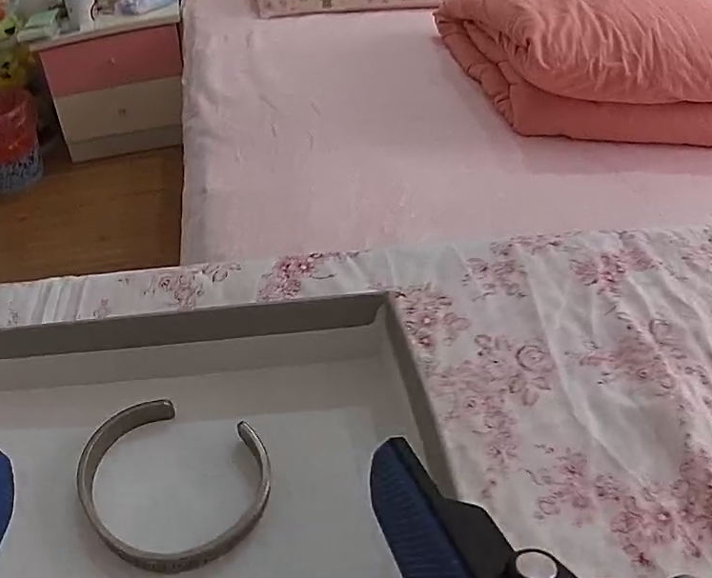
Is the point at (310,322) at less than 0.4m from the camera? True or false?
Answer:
True.
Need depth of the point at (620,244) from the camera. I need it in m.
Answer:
The point at (620,244) sits about 0.301m away.
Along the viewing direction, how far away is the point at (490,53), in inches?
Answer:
It's roughly 44.6in from the lens.
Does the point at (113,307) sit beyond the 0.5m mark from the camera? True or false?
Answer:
False.
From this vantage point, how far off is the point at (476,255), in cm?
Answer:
It's roughly 28.9cm from the lens.
